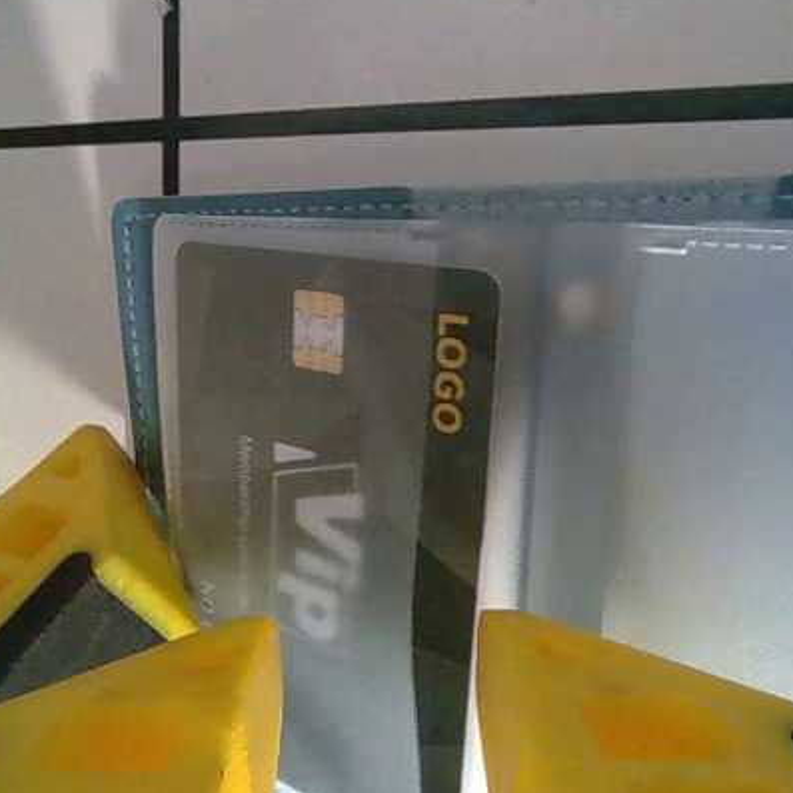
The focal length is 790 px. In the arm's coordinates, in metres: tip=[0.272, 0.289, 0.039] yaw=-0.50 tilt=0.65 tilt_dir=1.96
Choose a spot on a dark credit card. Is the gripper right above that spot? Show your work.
Dark credit card: pixel (360, 416)
Where the gripper would land: (438, 607)
Error right in the picture ≈ -0.011 m
Error up in the picture ≈ 0.026 m
Picture right, in the arm's axes = (cos(yaw), sin(yaw)) = (cos(-0.50), sin(-0.50)) = (0.878, -0.479)
Picture up, in the arm's axes = (-sin(yaw), cos(yaw)) = (0.479, 0.878)
Move = error right * picture right + error up * picture up = -0.011 * (0.878, -0.479) + 0.026 * (0.479, 0.878) = (0.003, 0.028) m
New position = tip + move = (0.272, 0.289) + (0.003, 0.028) = (0.275, 0.317) m
Distance to move = sqrt(0.003^2 + 0.028^2) = 0.028 m
Lined up (within 0.02 m)? 0.028 >= 0.02, so no
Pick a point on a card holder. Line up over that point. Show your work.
Card holder: pixel (760, 396)
Where the gripper would land: (438, 607)
Error right in the picture ≈ 0.039 m
Error up in the picture ≈ 0.031 m
Picture right, in the arm's axes = (cos(yaw), sin(yaw)) = (cos(-0.50), sin(-0.50)) = (0.878, -0.479)
Picture up, in the arm's axes = (-sin(yaw), cos(yaw)) = (0.479, 0.878)
Move = error right * picture right + error up * picture up = 0.039 * (0.878, -0.479) + 0.031 * (0.479, 0.878) = (0.049, 0.009) m
New position = tip + move = (0.272, 0.289) + (0.049, 0.009) = (0.321, 0.298) m
Distance to move = sqrt(0.049^2 + 0.009^2) = 0.050 m
Lined up already (within 0.02 m)? 0.050 >= 0.02, so no
